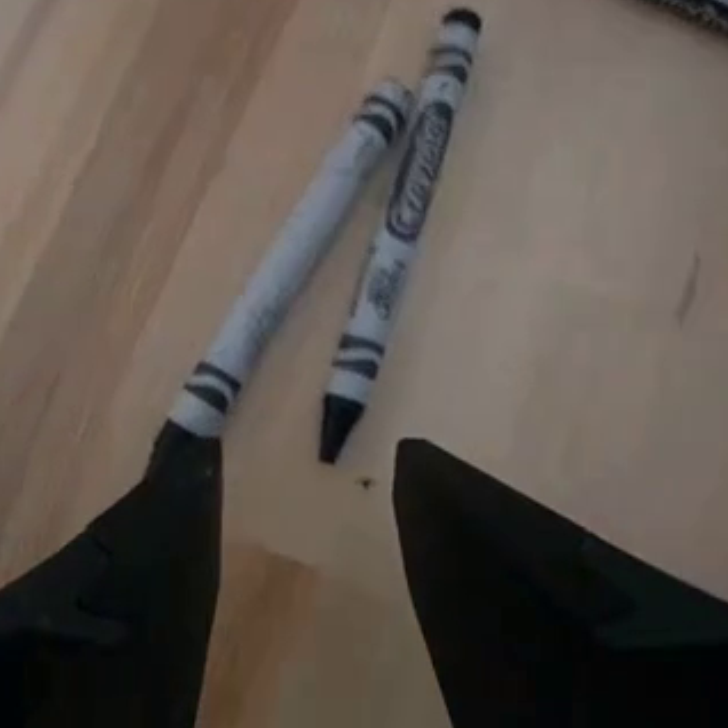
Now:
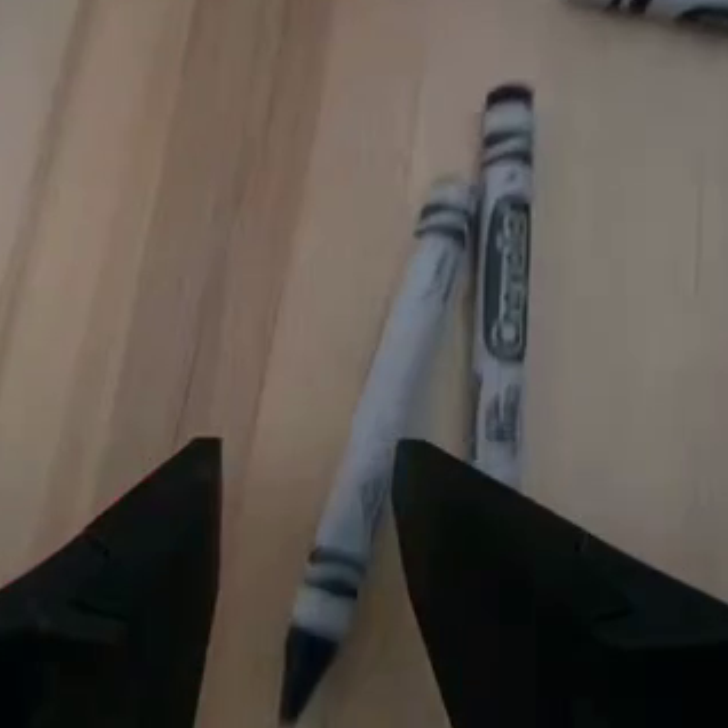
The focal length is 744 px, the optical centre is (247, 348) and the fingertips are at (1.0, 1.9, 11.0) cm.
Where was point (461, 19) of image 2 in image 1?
out of view
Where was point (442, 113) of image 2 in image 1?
[403, 24]
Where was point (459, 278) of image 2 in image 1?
[380, 165]
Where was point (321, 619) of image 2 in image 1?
[193, 418]
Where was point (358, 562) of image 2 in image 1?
[234, 378]
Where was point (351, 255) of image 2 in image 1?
[294, 127]
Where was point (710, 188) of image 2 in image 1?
[615, 136]
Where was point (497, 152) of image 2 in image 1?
[440, 63]
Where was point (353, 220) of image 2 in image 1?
[303, 99]
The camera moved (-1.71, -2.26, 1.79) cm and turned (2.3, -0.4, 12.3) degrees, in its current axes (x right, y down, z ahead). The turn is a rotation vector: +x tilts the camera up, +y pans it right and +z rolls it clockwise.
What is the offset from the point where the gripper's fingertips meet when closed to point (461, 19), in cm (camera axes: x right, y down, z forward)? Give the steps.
In image 1: out of view, so can't triangulate
Depth ≈ 14.1 cm
Right of the camera = (x − centre x) × depth ÷ focal length = (461 − 247) × 14.1 ÷ 744 = 4.1 cm
Down from the camera = (y − centre y) × depth ÷ focal length = (19 − 348) × 14.1 ÷ 744 = -6.2 cm
Offset = (right, down, depth) − fingertips = (4.1, -6.2, 14.1) − (1.0, 1.9, 11.0) = (3.1, -8.1, 3.1) cm
Would closing now pinch that exact spot? no
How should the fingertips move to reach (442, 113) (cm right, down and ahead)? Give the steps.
In image 1: (403, 24)
Lens distortion: small
Corrected for the turn = (403, 24) rotated by (-2.3, 0.4, -12.3) degrees = (337, 33)
Parallax in x = 337 − 442 = -105 px
Pixels from centre = 337 − 247 = 90 px
Depth = (focal length × move right − pixels from centre × move ahead) ÷ parallax = (744 × (-1.71) − 90 × 1.79) ÷ (-105) = (-1272.24 − 161.1) ÷ (-105) = -1433.34 ÷ (-105) = 13.7 cm
Right of the camera = (x − centre x) × depth ÷ focal length = (442 − 247) × 13.7 ÷ 744 = 3.6 cm
Down from the camera = (y − centre y) × depth ÷ focal length = (113 − 348) × 13.7 ÷ 744 = -4.3 cm
Offset = (right, down, depth) − fingertips = (3.6, -4.3, 13.7) − (1.0, 1.9, 11.0) = (2.6, -6.2, 2.7) cm
Would closing now pinch that exact spot? no
